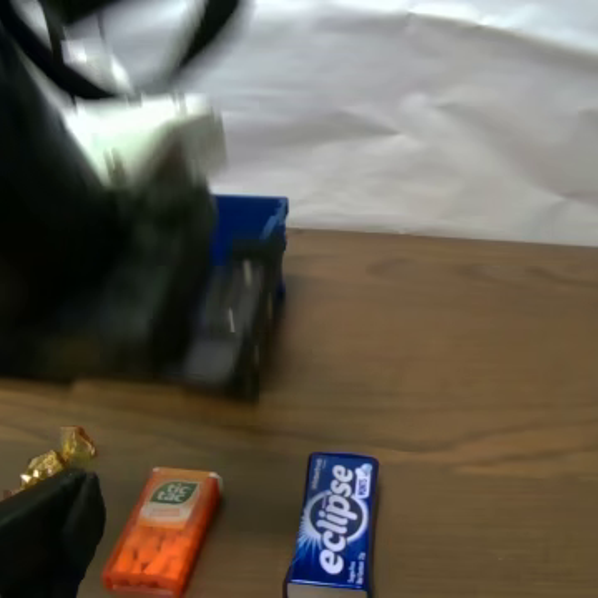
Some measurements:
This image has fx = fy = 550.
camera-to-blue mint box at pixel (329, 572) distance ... 242 millimeters
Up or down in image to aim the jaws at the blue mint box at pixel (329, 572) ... down
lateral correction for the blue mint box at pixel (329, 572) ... left
